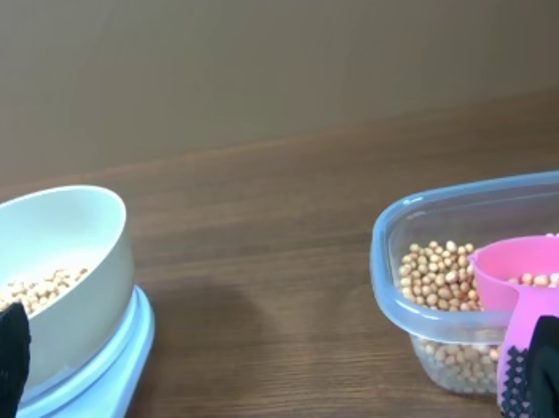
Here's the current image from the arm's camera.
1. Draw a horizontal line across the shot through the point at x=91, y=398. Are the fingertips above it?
Yes.
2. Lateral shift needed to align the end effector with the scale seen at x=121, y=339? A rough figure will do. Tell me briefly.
Close to 102 mm left.
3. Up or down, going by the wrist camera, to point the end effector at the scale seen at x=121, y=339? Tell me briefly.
Move down in the image.
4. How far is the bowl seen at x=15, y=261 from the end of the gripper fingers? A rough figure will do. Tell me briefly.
Around 363 mm to the bowl seen at x=15, y=261.
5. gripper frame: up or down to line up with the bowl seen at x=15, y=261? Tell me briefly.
It's down in the gripper's frame.
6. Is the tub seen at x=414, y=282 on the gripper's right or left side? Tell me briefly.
I'm going with right.
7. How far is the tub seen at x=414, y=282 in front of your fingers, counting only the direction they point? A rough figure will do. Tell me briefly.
Around 180 mm to go.
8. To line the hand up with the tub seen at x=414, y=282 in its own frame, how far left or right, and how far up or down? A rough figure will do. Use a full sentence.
It's 80 mm right and 131 mm down in the gripper's frame.
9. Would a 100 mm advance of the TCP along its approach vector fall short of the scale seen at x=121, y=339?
yes
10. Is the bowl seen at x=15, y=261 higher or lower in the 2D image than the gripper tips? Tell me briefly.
In the 2D image, the bowl seen at x=15, y=261 appears higher than the gripper tips.
